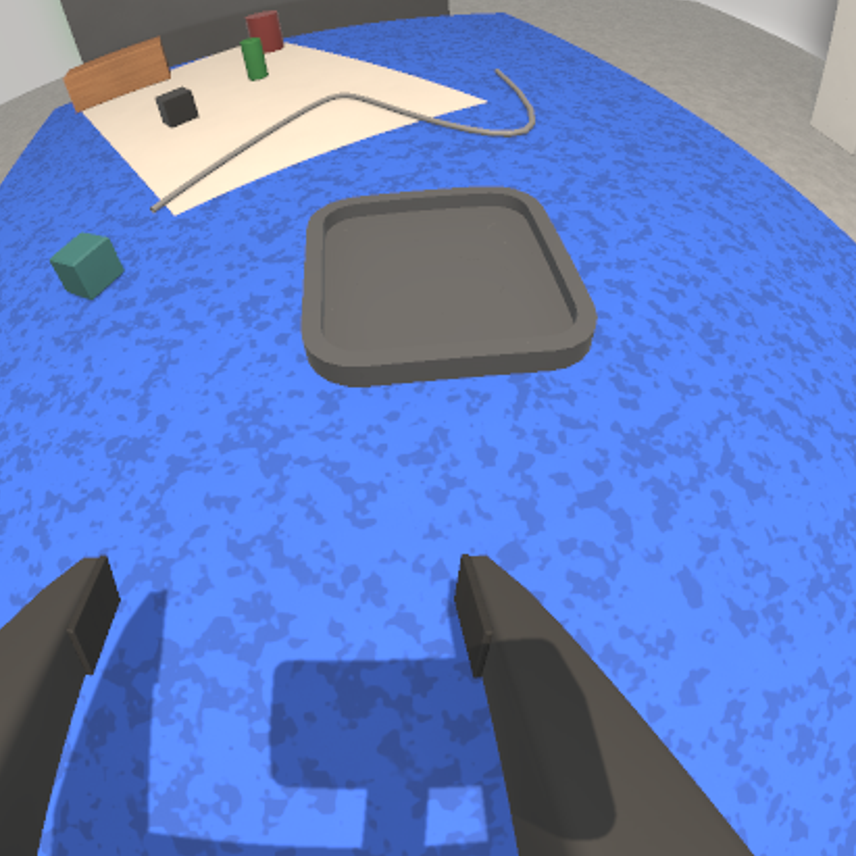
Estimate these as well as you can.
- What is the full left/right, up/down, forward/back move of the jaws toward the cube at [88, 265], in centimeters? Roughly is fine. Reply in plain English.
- You'd move 11 cm left, 5 cm up and 18 cm forward.
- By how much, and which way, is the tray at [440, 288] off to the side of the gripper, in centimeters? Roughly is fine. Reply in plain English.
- Around 6 cm right.
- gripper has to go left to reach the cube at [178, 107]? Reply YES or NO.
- YES
